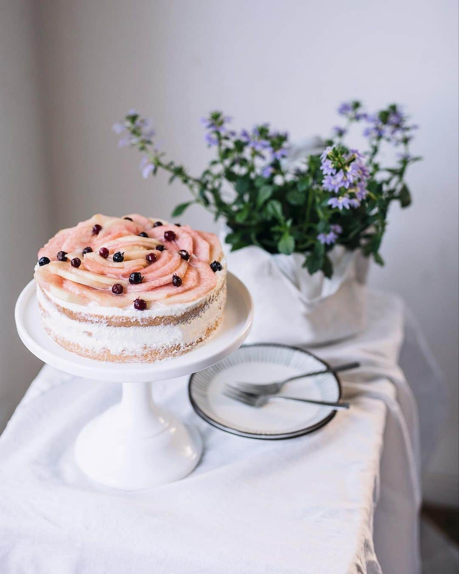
(1) Please estimate the real-world length of the fork at (279, 385), taking its longest visible dimension. No need to be exact.
Solution: Around 0.18 m
(2) What would you say the width of the cake at (130, 288) is? No need to be exact.
Solution: Around 0.21 m
(3) Say which is more distant from the camera: the fork at (279, 385) or the cake at (130, 288).
Solution: The fork
(4) Does a 0.2 m opening suffice to grasp the white cake stand across its width?
Solution: No
(5) I'm curious how long the white fabric plant wrapper at (302, 296) is. No need to be exact.
Solution: Around 0.21 m
(6) How far is it from the cake at (130, 288) over to the white cake stand at (137, 418)? No need to be exact.
Solution: Around 0.20 m
(7) In the real world, how long is the striped ceramic plate at (274, 411)? No need to be exact.
Solution: Around 0.20 m
(8) what's the real distance the fork at (279, 385) to the striped ceramic plate at (274, 411)
No need to be exact.
Solution: Around 0.04 m
